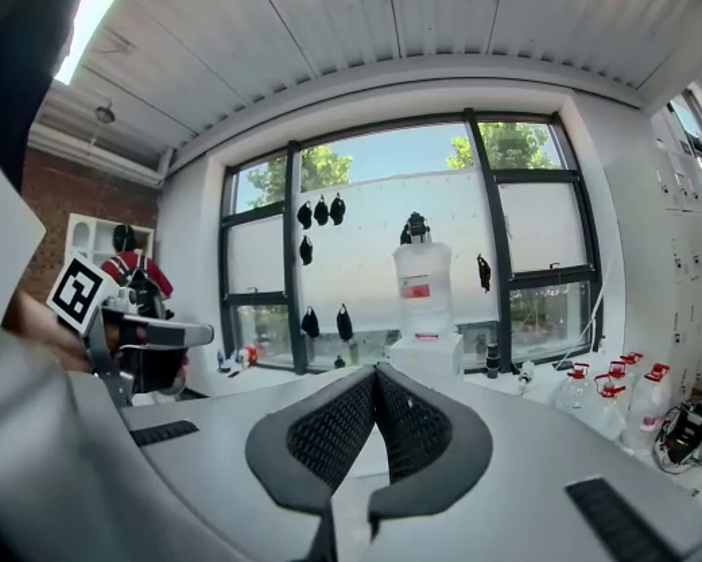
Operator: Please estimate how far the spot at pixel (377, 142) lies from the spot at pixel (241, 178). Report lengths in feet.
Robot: Approx. 5.2 ft
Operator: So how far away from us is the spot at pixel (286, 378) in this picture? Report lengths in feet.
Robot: Approx. 5.5 ft
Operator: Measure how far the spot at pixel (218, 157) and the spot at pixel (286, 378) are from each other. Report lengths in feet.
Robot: Approx. 7.7 ft
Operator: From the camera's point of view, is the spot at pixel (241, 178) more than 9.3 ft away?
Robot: No
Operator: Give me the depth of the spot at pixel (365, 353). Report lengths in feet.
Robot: Approx. 5.4 ft
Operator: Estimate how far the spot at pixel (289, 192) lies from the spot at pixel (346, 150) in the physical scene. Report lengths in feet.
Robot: Approx. 2.2 ft
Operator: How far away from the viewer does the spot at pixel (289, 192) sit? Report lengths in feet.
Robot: Approx. 5.8 ft
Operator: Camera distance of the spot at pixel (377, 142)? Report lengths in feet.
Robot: Approx. 5.2 ft
